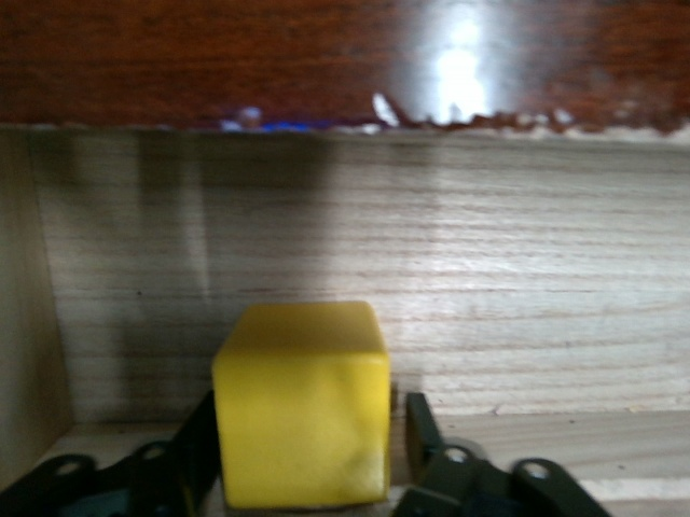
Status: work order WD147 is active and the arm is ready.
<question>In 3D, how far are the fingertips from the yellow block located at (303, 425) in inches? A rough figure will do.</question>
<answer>roughly 2 inches</answer>
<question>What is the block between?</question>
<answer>The block is between two black gripper fingers.</answer>
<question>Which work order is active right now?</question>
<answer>WD147</answer>
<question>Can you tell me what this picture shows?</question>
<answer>A yellow block sits between two black gripper fingers inside a pale wooden compartment, with a dark reddish-brown wooden edge across the top.</answer>
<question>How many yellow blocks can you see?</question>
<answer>Just one</answer>
